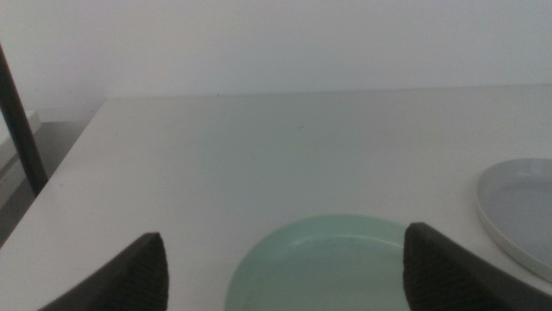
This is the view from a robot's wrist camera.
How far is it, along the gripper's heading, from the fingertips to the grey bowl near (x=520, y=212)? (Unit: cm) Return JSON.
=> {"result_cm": 22.3}
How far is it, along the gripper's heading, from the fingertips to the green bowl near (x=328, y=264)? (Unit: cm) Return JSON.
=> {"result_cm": 16.0}
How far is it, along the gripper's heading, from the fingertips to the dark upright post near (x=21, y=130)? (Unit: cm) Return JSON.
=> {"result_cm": 29.7}
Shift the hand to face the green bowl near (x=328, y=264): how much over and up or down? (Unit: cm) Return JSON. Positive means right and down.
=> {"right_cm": 3.8, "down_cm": 12.1}
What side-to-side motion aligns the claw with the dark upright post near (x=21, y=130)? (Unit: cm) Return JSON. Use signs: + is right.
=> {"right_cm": -27.2}
